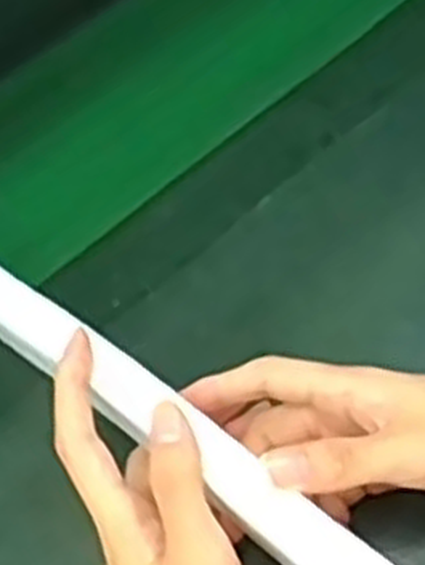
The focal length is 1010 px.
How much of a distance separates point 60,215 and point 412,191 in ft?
0.654

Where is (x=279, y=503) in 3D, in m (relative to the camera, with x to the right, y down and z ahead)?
(0.024, 0.077, 0.357)

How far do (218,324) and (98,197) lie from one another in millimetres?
139

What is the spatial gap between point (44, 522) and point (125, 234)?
0.143 m

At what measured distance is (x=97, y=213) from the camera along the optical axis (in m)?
0.578

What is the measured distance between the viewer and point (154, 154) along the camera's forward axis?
57.5 cm

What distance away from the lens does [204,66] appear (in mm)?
562

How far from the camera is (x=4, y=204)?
1.857ft

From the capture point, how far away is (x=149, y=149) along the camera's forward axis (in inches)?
22.62

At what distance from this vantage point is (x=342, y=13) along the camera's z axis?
541mm

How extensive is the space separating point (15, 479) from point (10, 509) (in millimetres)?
13

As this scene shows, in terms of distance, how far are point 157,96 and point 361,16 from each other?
0.399 ft

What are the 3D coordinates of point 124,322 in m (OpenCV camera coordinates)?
(-0.041, 0.018, 0.481)

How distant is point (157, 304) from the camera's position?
48.4 cm

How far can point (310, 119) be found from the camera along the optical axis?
52.6 centimetres

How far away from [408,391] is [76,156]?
269 mm

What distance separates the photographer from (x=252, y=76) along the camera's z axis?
55.9 centimetres

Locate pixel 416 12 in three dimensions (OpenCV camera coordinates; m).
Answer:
(0.111, -0.148, 0.543)
